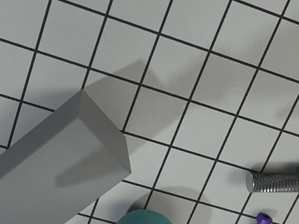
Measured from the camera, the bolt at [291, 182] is 23.7 centimeters away.
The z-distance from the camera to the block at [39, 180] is 18.2 centimeters.
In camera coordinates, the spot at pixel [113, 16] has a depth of 20.5 centimeters.
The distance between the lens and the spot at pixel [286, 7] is 21.5 centimeters.
